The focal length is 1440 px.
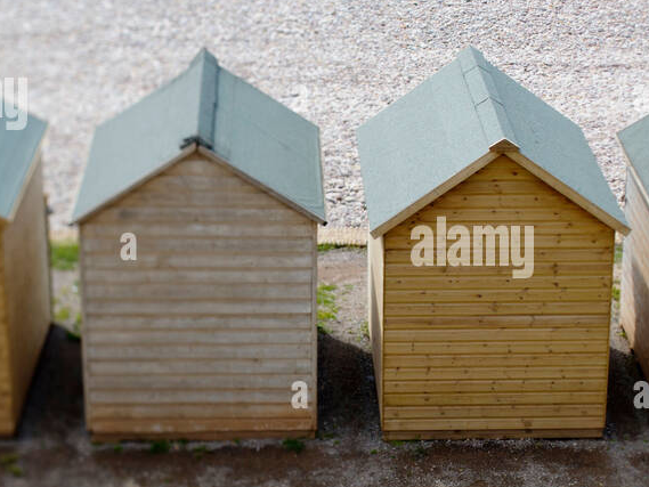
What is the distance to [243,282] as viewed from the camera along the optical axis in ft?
50.0

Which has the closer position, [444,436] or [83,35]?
[444,436]

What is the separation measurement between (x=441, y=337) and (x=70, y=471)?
163 inches

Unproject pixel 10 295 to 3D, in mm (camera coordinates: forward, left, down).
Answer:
(15602, 3286, 560)

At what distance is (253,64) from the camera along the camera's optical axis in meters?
21.8

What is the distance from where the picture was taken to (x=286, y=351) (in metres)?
15.5

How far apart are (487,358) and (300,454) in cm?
226

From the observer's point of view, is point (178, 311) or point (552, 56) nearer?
point (178, 311)

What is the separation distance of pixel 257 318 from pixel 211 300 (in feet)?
1.68

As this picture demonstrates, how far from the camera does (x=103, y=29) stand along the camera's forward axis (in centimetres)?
2487

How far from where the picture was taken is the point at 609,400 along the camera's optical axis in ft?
54.0

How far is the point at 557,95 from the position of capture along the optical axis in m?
19.5

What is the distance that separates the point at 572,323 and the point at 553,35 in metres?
5.89

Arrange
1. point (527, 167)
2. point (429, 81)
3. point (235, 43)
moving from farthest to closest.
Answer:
point (235, 43) > point (429, 81) > point (527, 167)

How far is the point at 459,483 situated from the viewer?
15.0 m

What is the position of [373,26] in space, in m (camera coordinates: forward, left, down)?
(20.47, -0.70, -3.05)

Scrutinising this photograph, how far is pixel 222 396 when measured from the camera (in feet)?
51.4

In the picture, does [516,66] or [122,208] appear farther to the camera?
[516,66]

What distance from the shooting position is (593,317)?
15313mm

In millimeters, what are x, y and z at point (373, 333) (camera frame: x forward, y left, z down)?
(16970, -575, 1059)

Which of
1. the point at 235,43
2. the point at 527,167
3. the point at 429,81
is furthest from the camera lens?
the point at 235,43

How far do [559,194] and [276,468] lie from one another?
415 centimetres

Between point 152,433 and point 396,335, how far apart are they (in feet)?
9.36
